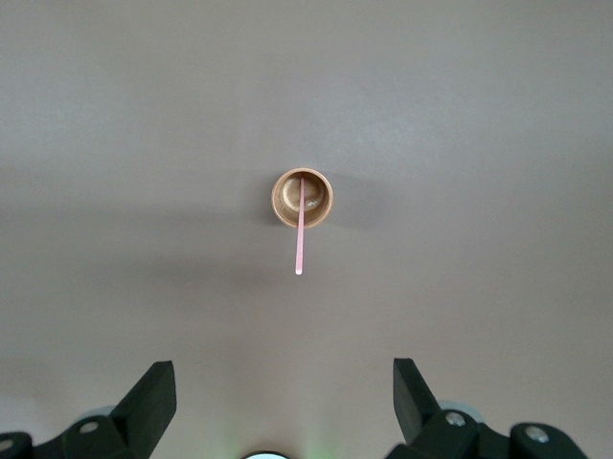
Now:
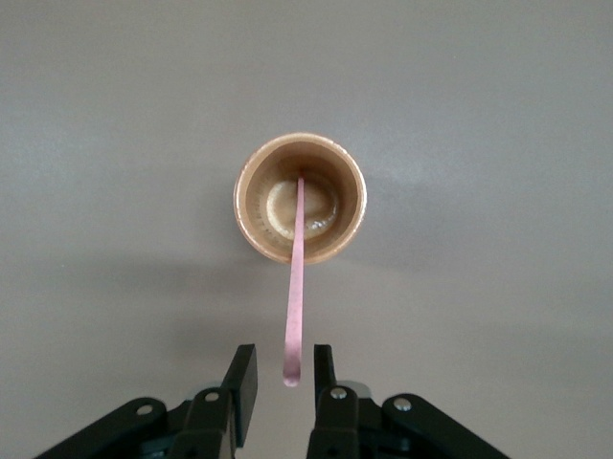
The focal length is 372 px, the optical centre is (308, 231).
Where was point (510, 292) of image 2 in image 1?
[421, 241]
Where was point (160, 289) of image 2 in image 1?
[223, 238]
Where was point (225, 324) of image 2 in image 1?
[260, 258]
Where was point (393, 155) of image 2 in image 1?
[355, 163]
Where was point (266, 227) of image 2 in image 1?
[284, 206]
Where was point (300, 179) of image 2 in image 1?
[302, 178]
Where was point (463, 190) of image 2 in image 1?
[395, 183]
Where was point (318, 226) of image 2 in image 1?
[312, 204]
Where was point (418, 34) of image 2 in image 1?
[372, 91]
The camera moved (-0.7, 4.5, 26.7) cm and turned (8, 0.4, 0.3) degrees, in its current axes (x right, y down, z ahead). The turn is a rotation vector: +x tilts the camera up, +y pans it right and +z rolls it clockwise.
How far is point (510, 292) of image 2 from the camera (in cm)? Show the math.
Same point in image 1: (421, 241)
Lens distortion: small
With the camera's turn undone = (421, 241) rotated by (-8, -0.4, -0.3) degrees = (420, 293)
Parallax in x = 420 - 510 = -90 px
Pixels from centre = 420 - 308 = 112 px
Depth = (focal length * move right - pixels from centre * move ahead) / parallax = (372 * (-0.7) - 112 * 26.7) / (-90) = (-260.4 - 2990.4) / (-90) = -3250.8 / (-90) = 36.1 cm
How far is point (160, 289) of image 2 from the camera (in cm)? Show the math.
Same point in image 1: (223, 238)
Lens distortion: small
With the camera's turn undone = (223, 238) rotated by (-8, -0.4, -0.3) degrees = (219, 291)
Parallax in x = 219 - 160 = 59 px
Pixels from centre = 219 - 308 = -89 px
Depth = (focal length * move right - pixels from centre * move ahead) / parallax = (372 * (-0.7) - (-89) * 26.7) / 59 = (-260.4 - (-2376.3)) / 59 = 2115.9 / 59 = 35.9 cm
